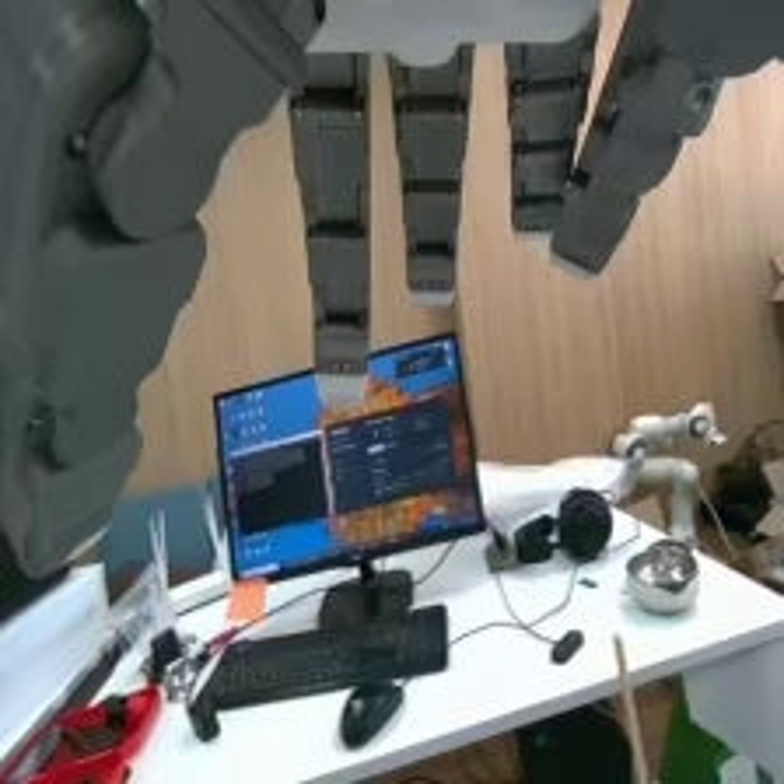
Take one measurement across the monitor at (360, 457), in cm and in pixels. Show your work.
Actual span ≈ 53.0 cm
Edge pixels: (223, 485), (470, 435)
Span in pixels = sqrt((470 - 223)^2 + (485 - 435)^2) = 252 px
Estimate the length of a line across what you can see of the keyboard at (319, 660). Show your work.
Actual span ≈ 42.3 cm
Edge pixels: (213, 680), (447, 637)
Span in pixels = sqrt((447 - 213)^2 + (680 - 637)^2) = 238 px
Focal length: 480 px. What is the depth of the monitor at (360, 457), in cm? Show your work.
Depth = focal length * actual span / span in pixels = 480 * 53.0 / 252 = 101.0 cm
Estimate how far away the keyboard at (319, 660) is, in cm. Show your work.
Depth = focal length * actual span / span in pixels = 480 * 42.3 / 238 = 85.3 cm
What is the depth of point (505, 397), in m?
2.545
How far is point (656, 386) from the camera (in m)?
2.646
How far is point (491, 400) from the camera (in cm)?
254.0
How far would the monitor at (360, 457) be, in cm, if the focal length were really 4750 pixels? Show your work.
Depth = focal length * actual span / span in pixels = 4750 * 53.0 / 252 = 999.0 cm
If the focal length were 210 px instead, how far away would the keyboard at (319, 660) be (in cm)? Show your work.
Depth = focal length * actual span / span in pixels = 210 * 42.3 / 238 = 37.3 cm
